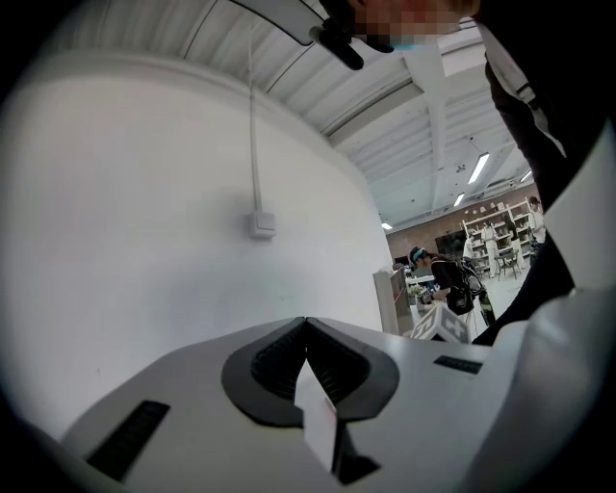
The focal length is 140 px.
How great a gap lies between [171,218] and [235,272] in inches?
9.41

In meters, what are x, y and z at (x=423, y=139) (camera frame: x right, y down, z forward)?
(1.754, -1.609, 1.514)

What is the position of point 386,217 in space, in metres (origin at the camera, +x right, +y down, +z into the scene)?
(2.894, -1.075, 4.815)

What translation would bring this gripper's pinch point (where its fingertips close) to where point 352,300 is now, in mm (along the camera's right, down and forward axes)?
(275, 276, 723)

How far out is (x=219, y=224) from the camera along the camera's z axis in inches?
16.07

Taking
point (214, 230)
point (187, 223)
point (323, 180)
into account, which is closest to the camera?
point (187, 223)

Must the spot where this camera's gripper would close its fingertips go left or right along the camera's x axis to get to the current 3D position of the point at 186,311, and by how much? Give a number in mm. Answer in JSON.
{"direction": "left", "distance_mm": 304}

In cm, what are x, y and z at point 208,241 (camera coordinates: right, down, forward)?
(-28.0, -1.6, 37.2)

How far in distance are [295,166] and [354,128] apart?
106.1 cm

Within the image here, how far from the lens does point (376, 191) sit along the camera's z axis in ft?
9.737

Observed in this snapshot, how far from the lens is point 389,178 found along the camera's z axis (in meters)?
2.527

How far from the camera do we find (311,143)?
1060 mm

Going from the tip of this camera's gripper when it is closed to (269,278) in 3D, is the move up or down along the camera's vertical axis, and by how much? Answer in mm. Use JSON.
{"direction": "down", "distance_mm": 56}

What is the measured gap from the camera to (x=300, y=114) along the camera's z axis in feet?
3.686

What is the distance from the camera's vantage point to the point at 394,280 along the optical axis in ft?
3.864

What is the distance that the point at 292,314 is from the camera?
19.91 inches

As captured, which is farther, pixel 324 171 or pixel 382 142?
pixel 382 142

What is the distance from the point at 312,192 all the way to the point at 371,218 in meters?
1.111

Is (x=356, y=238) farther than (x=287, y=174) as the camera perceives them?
Yes

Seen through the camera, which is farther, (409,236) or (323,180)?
(409,236)

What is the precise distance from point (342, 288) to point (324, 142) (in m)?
1.432

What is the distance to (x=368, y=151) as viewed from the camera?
1802 millimetres

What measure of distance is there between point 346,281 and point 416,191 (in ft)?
12.755

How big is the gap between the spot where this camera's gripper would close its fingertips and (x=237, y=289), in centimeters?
36.2

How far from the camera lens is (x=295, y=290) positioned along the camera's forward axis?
21.78 inches

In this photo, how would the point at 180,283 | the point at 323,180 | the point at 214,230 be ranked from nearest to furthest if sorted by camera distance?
the point at 180,283 < the point at 214,230 < the point at 323,180

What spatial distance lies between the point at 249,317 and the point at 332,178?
3.746 ft
